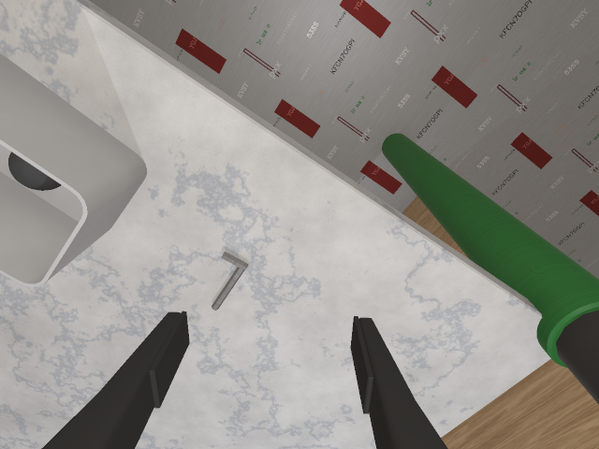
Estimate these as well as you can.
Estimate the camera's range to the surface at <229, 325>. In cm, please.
approximately 36.3cm
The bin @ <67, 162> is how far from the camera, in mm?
approximately 221mm
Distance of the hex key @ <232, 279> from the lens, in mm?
approximately 330mm
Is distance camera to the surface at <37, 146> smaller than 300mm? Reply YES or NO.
YES
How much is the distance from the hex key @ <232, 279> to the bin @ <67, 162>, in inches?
approximately 6.6in
